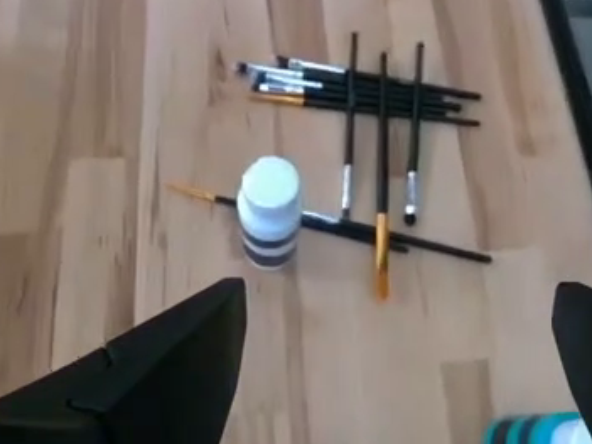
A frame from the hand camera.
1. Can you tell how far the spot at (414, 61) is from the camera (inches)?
16.1
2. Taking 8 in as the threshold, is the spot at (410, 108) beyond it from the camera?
Yes
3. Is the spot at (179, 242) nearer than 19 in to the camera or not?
Yes
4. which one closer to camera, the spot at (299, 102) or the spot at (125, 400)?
spot at (125, 400)
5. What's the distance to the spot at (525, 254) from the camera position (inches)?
14.1
